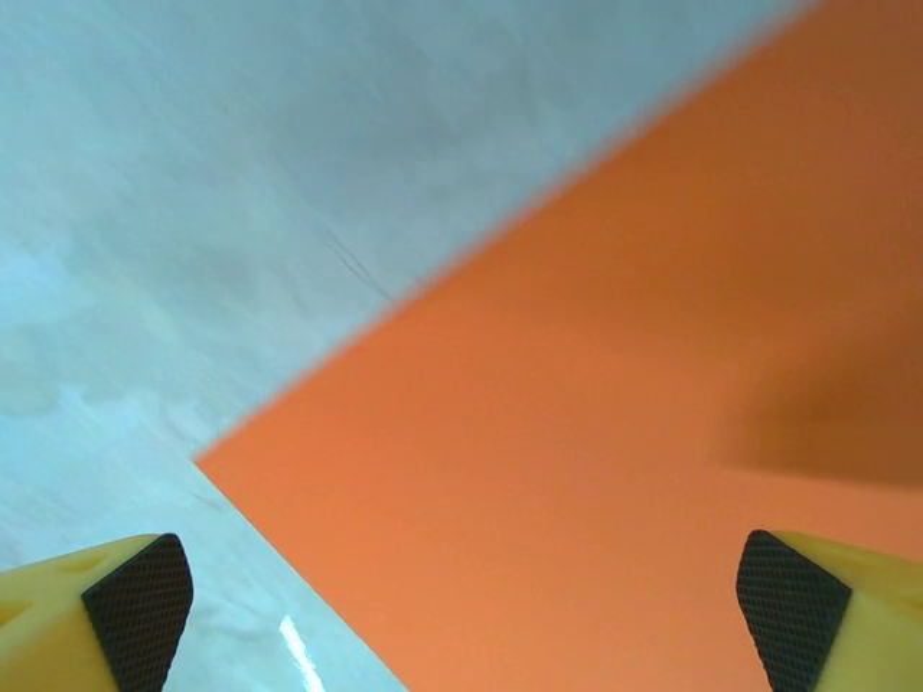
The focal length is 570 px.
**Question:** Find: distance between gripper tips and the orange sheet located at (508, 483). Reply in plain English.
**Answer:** Roughly 0.033 m.

